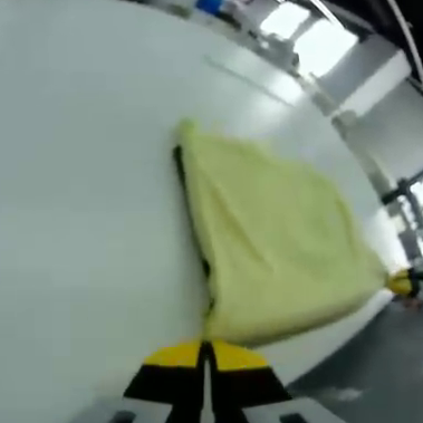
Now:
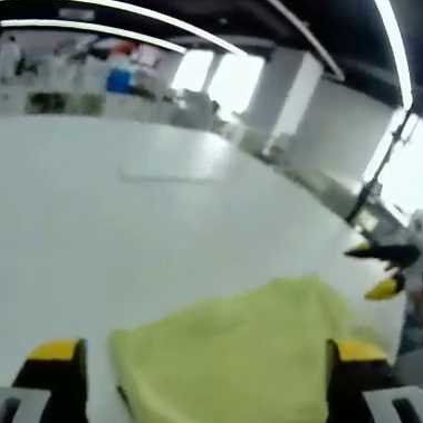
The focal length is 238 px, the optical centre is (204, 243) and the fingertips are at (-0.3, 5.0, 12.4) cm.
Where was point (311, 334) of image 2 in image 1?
[326, 215]
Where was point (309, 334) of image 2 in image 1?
[324, 213]
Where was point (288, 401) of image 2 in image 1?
[303, 239]
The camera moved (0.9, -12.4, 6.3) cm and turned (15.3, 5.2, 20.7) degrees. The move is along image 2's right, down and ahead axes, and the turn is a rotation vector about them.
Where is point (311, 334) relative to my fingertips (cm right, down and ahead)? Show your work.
Same point in image 1: (326, 215)
Lens distortion: too large to triangulate
Estimated depth ~ 27.0 cm
Right of the camera ~ 13.9 cm
Down from the camera ~ 11.8 cm
Offset = (right, down, depth) - fingertips = (13.9, 11.8, 27.0) - (-0.3, 5.0, 12.4) = (14.2, 6.8, 14.6) cm
If I closed now, would that point be between the fingertips? no
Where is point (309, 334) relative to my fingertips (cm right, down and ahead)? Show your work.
Same point in image 1: (324, 213)
Lens distortion: too large to triangulate
Estimated depth ~ 26.8 cm
Right of the camera ~ 13.5 cm
Down from the camera ~ 11.6 cm
Offset = (right, down, depth) - fingertips = (13.5, 11.6, 26.8) - (-0.3, 5.0, 12.4) = (13.8, 6.6, 14.4) cm
If I closed now, would that point be between the fingertips? no
